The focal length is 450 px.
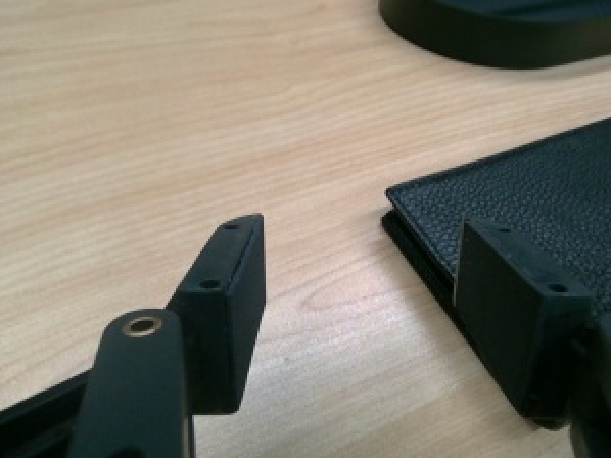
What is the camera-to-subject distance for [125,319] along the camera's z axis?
0.070 metres

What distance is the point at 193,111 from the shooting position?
0.756 feet

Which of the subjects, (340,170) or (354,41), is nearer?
(340,170)

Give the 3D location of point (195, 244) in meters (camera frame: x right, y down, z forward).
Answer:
(-0.043, 0.006, 0.173)

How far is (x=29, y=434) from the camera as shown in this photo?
62mm

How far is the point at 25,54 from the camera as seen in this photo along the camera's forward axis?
0.865ft

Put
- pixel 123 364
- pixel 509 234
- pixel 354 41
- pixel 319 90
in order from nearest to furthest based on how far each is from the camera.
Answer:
pixel 123 364, pixel 509 234, pixel 319 90, pixel 354 41

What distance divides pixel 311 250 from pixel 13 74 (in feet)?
0.667

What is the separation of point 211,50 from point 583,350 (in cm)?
26.3

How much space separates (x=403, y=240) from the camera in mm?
173

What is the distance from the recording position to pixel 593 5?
13.52 inches

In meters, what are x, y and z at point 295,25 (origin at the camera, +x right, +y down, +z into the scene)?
(-0.007, -0.137, 0.297)

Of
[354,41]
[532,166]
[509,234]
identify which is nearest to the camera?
[509,234]

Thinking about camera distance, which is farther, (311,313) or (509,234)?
(311,313)

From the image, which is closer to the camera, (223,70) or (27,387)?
(27,387)

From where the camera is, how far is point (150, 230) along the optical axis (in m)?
0.178

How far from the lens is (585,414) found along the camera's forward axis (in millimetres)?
66

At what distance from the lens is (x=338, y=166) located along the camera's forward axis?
20.5 centimetres

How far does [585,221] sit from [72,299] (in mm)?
191

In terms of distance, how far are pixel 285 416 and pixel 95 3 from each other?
0.312 m

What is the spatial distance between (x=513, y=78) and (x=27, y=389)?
28.1cm

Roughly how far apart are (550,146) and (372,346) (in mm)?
127

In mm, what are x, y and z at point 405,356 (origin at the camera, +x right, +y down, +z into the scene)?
(33, 42, 145)
